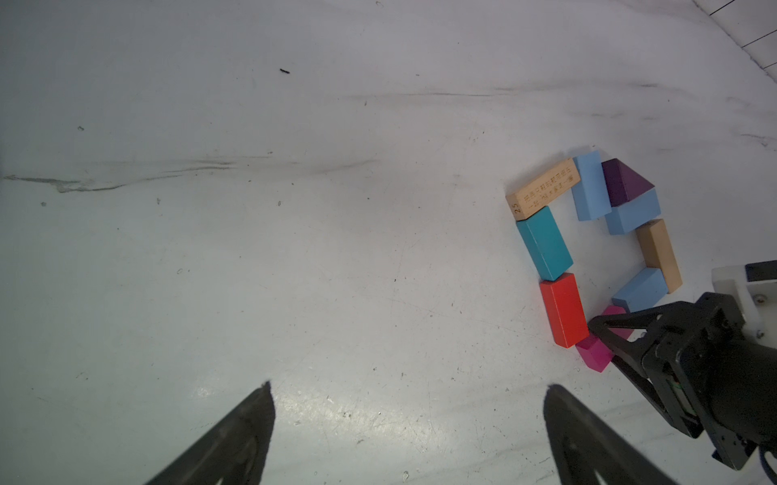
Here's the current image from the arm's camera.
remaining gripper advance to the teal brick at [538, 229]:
0.161 m
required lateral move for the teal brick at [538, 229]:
Right
